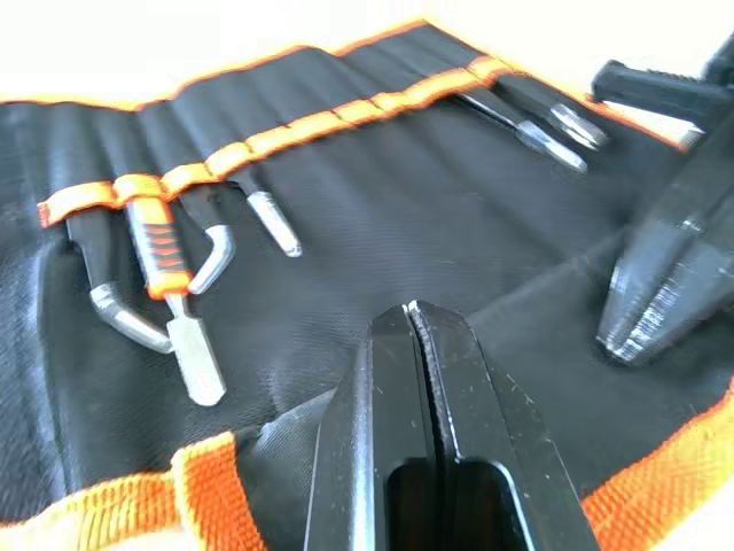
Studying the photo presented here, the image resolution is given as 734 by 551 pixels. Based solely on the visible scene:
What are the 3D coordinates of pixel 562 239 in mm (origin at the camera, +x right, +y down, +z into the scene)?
(55, -10, 128)

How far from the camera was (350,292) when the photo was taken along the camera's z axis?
4.58 inches

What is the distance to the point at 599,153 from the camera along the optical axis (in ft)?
0.496

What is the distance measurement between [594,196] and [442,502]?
11.2 cm

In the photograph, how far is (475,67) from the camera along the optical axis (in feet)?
0.613

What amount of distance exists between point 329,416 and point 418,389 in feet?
0.046

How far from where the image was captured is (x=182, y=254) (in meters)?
0.124

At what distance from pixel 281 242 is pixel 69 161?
8.0 cm

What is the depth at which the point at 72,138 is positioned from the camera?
0.155 m

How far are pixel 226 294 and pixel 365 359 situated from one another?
54 mm

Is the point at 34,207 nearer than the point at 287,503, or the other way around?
the point at 287,503

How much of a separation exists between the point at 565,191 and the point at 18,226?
0.533 feet

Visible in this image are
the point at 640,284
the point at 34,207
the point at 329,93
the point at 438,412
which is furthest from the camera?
the point at 329,93

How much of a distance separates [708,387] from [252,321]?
10.3 cm

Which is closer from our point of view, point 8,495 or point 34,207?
point 8,495

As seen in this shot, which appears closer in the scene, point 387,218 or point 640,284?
point 640,284

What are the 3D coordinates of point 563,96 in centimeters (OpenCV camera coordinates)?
(7.7, -6.9, 17.5)

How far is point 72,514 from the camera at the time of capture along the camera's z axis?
77 millimetres

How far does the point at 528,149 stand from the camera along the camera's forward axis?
15.6 centimetres

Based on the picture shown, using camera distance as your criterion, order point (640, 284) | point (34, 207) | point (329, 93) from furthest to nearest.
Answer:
point (329, 93), point (34, 207), point (640, 284)

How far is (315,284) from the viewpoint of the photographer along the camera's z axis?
0.386 feet

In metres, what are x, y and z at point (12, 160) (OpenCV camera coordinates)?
(-0.116, -0.037, 0.145)

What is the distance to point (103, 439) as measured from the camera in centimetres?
8.9
